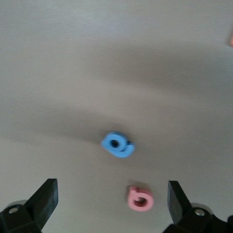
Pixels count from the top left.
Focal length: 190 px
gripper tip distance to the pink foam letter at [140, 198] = 9.7 centimeters.
